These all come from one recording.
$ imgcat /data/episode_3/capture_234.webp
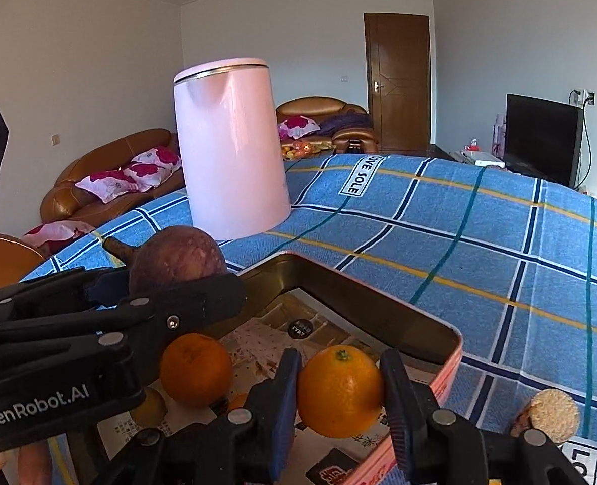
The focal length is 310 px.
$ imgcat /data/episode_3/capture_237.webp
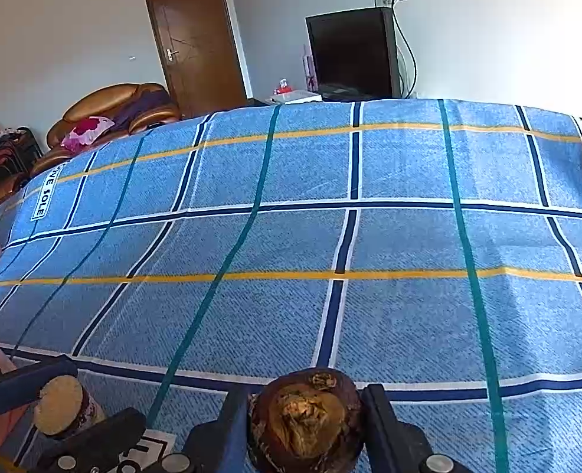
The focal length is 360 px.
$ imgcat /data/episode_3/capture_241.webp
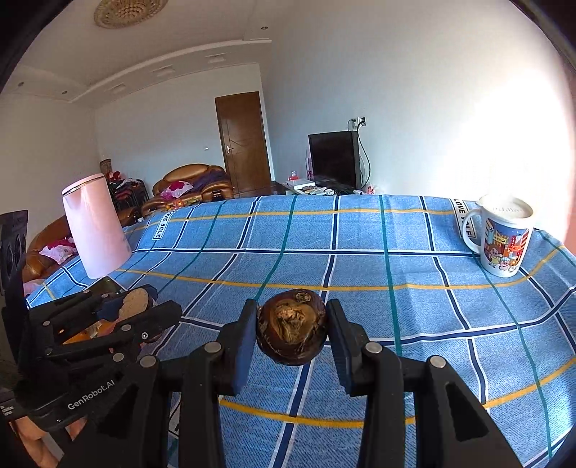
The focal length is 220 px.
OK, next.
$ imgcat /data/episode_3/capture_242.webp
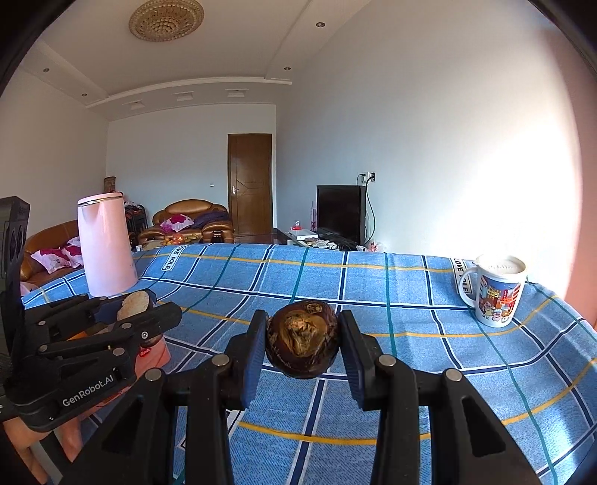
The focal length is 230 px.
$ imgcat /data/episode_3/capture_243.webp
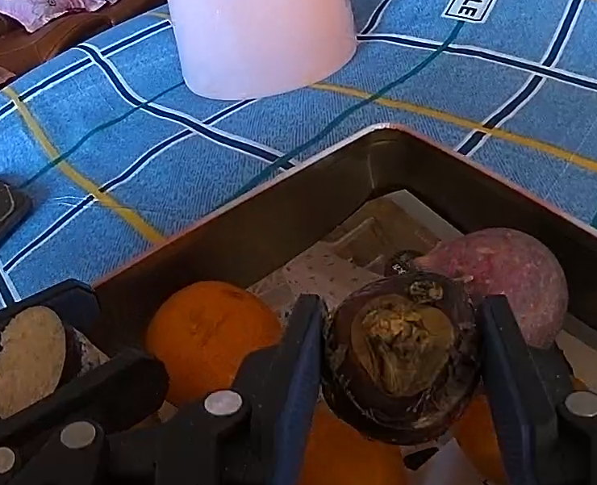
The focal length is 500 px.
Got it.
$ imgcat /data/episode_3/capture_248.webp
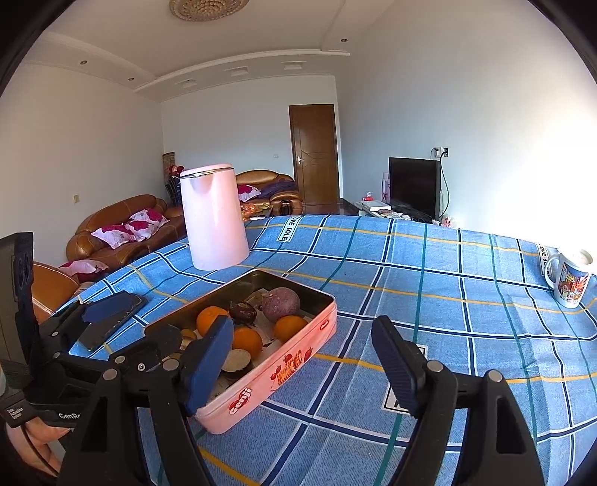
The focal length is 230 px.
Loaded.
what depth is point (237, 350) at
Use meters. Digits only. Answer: 0.21
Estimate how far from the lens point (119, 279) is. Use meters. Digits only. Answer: 0.38
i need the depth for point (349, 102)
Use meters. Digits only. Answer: 3.06
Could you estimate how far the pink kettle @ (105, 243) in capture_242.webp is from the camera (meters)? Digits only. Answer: 0.34
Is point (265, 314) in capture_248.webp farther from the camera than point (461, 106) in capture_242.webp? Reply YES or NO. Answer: NO
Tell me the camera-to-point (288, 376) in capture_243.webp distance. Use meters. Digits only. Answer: 0.09
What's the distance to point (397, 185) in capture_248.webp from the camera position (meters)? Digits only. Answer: 1.92
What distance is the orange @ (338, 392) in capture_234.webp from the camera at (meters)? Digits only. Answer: 0.09
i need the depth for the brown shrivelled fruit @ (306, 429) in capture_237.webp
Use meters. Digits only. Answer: 0.09
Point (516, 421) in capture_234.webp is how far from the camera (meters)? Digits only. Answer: 0.11
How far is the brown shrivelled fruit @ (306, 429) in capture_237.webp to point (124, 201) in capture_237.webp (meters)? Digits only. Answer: 0.32
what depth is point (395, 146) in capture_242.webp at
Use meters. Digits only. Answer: 1.33
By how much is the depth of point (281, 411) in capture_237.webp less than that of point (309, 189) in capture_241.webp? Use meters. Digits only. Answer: 1.86
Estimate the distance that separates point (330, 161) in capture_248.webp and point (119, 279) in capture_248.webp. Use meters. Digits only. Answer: 4.37
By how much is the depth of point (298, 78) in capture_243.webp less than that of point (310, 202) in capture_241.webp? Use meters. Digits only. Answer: 0.06
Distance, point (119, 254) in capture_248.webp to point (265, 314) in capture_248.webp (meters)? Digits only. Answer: 1.98
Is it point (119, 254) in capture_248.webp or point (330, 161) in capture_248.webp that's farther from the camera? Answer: point (330, 161) in capture_248.webp
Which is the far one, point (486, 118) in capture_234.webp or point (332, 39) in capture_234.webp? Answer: point (332, 39) in capture_234.webp
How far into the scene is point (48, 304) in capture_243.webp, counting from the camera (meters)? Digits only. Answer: 0.13
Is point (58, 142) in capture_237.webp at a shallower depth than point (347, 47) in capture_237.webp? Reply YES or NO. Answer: NO
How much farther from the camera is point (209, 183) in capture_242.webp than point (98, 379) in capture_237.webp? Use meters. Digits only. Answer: 3.68
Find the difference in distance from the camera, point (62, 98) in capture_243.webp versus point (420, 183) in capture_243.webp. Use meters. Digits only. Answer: 0.15
